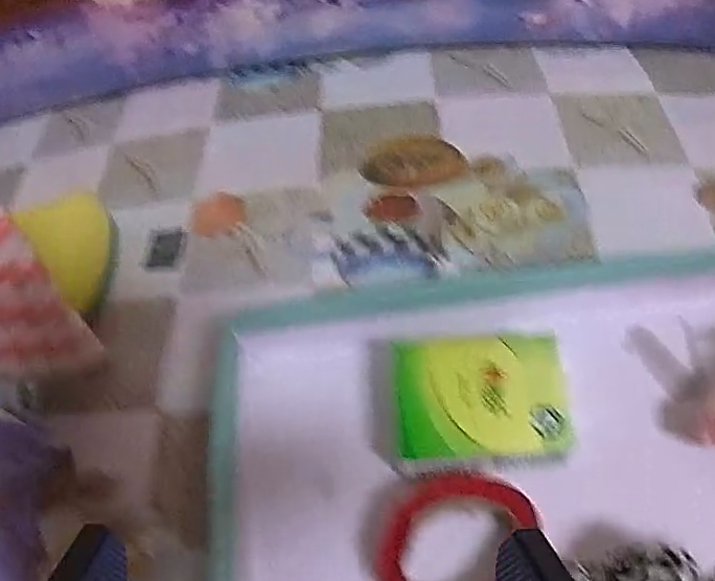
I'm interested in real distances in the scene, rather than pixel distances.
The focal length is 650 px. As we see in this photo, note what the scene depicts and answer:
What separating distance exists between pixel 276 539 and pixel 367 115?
0.235 metres

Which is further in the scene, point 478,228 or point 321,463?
point 478,228

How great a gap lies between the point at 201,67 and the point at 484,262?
23.6 cm

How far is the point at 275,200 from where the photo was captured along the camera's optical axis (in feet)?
1.074

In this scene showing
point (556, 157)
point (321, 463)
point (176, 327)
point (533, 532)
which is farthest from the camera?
point (556, 157)

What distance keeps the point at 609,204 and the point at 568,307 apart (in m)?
0.072

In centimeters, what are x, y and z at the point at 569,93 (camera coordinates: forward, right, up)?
(34.7, 12.3, 11.6)

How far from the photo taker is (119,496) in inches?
9.71

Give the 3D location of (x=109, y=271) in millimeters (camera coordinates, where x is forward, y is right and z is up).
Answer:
(311, -126, 12)

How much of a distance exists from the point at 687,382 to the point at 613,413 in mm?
38

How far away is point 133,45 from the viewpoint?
0.387 meters

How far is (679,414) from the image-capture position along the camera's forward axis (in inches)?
9.19

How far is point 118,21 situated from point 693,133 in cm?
35.7

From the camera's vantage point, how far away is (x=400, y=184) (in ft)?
1.056

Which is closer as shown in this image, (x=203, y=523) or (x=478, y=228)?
(x=203, y=523)

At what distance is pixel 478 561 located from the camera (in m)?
0.212

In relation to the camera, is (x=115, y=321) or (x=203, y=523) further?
(x=115, y=321)

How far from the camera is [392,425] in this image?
247 millimetres

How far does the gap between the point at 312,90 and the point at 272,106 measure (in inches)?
1.02

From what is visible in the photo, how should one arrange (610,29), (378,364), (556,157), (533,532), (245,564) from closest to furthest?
(533,532), (245,564), (378,364), (556,157), (610,29)

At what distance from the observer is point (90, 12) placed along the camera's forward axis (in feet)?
1.219

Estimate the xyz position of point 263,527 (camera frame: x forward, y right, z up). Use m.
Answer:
(0.230, -0.035, -0.089)

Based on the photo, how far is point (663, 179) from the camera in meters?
0.303
